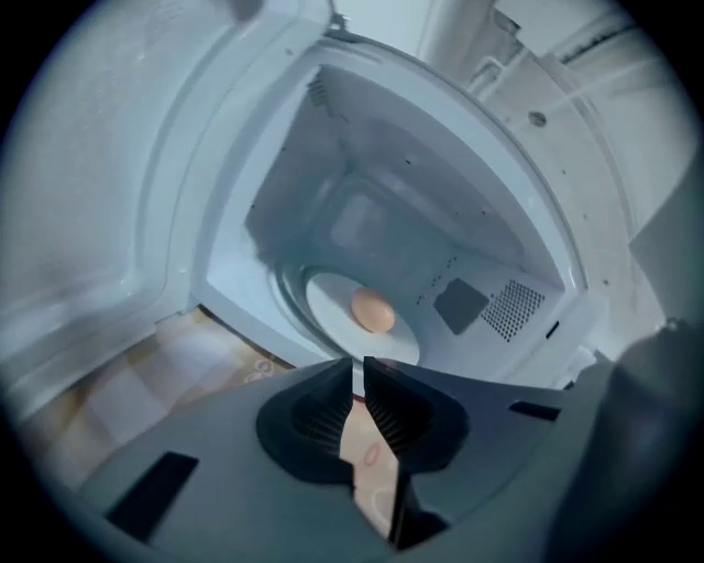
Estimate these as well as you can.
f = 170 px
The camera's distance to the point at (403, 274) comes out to 14.2 inches.
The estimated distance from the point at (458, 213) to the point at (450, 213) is 0.7 inches.
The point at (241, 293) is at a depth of 4.8 inches.
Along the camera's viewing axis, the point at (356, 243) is 13.7 inches out.
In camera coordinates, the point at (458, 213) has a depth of 8.1 inches.
